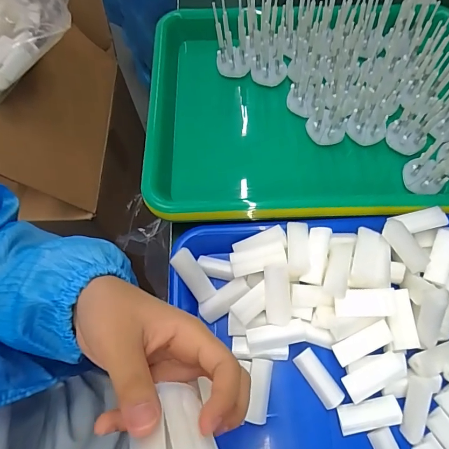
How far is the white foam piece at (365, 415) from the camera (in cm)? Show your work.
Edge pixels: (339, 422), (400, 408)
Real size ≈ 4.8 cm
Size in pixels = √((400 - 339)² + (422 - 408)²) = 63 px
Focal length ≈ 370 px
Depth = focal length × real size / size in pixels = 370 × 4.8 / 63 = 28.2 cm
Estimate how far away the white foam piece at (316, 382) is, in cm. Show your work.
Edge pixels: (299, 353), (338, 406)
Real size ≈ 5.2 cm
Size in pixels = √((338 - 299)² + (406 - 353)²) = 66 px
Depth = focal length × real size / size in pixels = 370 × 5.2 / 66 = 29.2 cm
